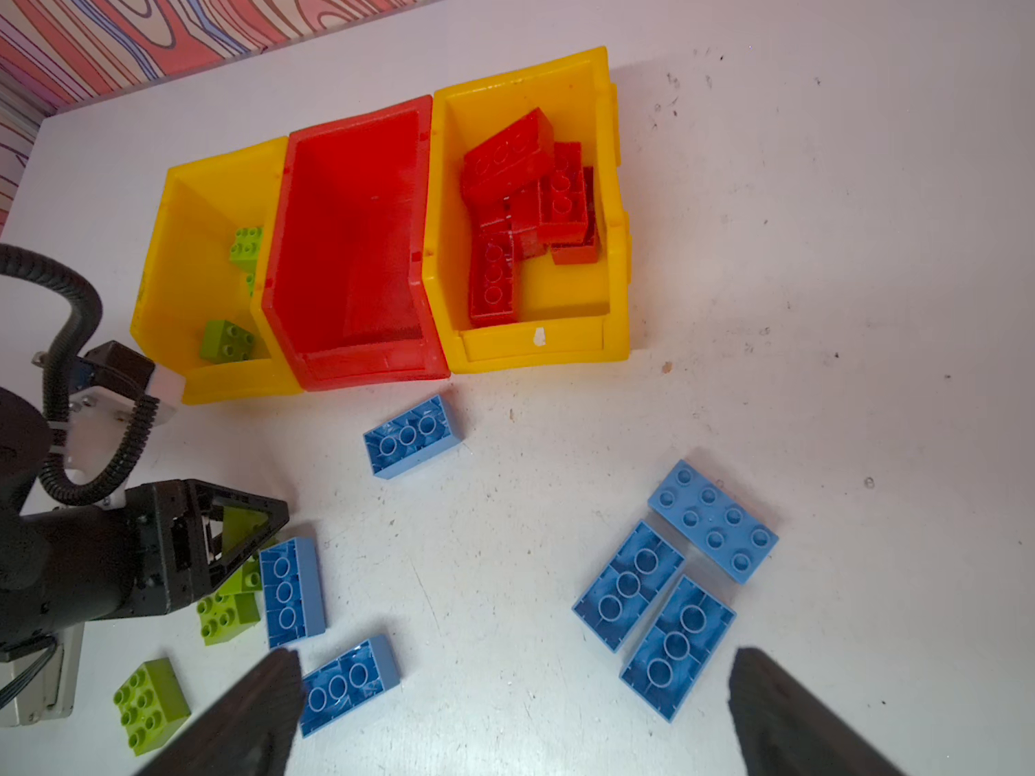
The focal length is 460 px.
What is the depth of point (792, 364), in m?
0.288
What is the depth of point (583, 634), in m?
0.282
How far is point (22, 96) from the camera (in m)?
0.640
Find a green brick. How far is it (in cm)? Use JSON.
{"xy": [148, 700], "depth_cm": 33.0}
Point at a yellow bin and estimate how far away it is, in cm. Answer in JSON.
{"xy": [570, 324], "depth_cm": 28.7}
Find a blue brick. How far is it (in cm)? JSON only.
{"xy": [694, 505], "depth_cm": 26.5}
